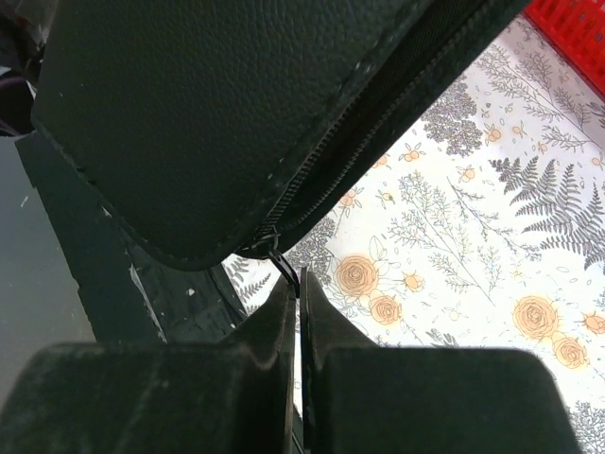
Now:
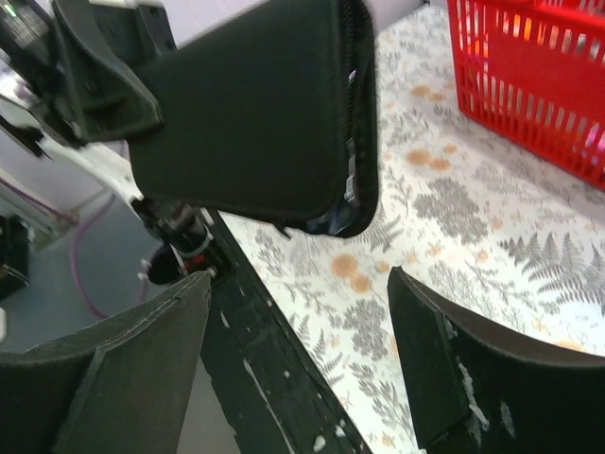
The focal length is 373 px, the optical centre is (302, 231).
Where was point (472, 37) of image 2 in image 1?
out of view
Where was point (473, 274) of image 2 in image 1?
[453, 197]
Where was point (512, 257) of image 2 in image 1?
[503, 183]
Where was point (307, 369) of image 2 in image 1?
[221, 289]
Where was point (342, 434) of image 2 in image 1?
hidden
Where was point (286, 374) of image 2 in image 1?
[190, 291]
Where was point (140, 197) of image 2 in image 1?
out of view
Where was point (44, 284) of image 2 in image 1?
out of view
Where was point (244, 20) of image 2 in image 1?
out of view
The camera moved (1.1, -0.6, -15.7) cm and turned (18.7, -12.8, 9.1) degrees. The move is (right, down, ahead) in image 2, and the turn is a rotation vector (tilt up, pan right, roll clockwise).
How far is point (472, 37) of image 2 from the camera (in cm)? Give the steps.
Same point in image 1: out of view, so can't triangulate
Depth ≈ 51.8 cm
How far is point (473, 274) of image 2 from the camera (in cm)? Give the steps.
Same point in image 1: (453, 197)
Lens distortion: small
Without the rotation = (453, 197) rotated by (-18.7, 12.8, -9.1) degrees = (567, 289)
Shift in x = 567 - 473 = 94 px
Pixels from centre = 567 - 302 = 265 px
Depth = (focal length · move right - pixels from centre · move ahead) / shift = (373 · 1.1 - 265 · (-15.7)) / 94 = (410.3 - (-4160.5)) / 94 = 4570.8 / 94 = 48.6 cm
